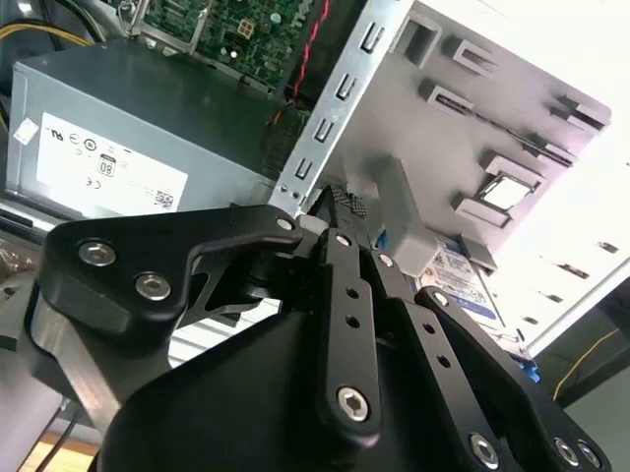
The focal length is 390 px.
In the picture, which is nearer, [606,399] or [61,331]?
[61,331]

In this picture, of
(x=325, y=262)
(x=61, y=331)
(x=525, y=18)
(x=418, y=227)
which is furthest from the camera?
(x=525, y=18)

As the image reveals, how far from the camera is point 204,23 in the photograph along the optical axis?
0.930 feet

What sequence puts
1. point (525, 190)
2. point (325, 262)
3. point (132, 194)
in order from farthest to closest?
point (525, 190) → point (132, 194) → point (325, 262)

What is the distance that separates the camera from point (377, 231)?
36.3cm

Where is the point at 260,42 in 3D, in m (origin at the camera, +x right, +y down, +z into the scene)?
(-0.041, -0.150, 0.303)

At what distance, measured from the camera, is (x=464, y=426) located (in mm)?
68

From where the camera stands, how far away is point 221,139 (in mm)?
224

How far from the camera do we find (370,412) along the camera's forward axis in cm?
6.3

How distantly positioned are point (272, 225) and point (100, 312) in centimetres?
5.4

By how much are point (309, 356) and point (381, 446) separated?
21 millimetres

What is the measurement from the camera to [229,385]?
0.213 ft

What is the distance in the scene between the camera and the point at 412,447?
0.068 m

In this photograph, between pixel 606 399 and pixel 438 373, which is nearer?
pixel 438 373

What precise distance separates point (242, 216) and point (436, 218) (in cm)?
31.9

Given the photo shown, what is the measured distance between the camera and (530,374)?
28.1 centimetres

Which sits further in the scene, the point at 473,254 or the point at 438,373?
the point at 473,254

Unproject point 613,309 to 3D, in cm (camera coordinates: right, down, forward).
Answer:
(113.4, 28.4, 145.6)

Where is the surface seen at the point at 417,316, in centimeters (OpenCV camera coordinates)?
(2.6, 2.0, 9.7)

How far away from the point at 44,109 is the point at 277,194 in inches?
4.96

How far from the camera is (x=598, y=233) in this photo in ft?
1.329

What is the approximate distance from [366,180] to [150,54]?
210mm

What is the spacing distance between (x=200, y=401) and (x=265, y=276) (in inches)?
2.08
